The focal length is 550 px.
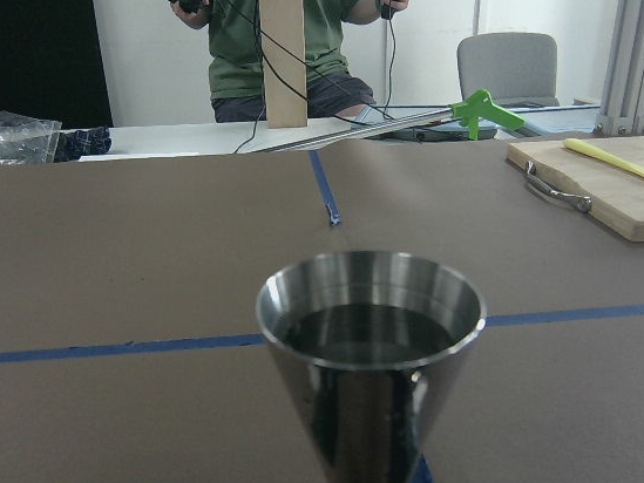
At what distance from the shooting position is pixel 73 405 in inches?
10.35

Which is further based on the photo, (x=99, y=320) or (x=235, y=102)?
(x=235, y=102)

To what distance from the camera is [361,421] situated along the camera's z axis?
11.8 centimetres

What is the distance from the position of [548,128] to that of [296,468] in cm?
99.1

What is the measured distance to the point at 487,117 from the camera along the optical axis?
99.1cm

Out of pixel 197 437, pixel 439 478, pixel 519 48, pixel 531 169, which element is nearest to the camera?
pixel 439 478

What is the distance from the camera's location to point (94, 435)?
0.801 feet

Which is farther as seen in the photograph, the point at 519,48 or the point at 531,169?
the point at 519,48

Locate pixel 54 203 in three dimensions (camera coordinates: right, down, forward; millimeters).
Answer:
(-259, -37, 525)

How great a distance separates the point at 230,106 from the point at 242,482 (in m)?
1.438

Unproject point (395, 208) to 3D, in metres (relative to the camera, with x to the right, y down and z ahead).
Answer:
(0.066, -0.030, 0.487)

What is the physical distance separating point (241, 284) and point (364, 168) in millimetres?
276

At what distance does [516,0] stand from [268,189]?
2393 millimetres

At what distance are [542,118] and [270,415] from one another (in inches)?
41.51

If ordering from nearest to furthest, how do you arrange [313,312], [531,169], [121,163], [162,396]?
[313,312]
[162,396]
[531,169]
[121,163]

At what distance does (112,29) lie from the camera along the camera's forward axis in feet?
7.462

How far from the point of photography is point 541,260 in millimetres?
387

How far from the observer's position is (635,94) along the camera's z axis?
2.161 feet

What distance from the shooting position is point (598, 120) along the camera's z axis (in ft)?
2.259

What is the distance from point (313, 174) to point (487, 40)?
5.728 feet

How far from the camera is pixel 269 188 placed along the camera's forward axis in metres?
0.547

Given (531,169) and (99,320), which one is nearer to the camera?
(99,320)

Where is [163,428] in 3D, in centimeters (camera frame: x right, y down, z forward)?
(-7.1, 8.4, 24.7)
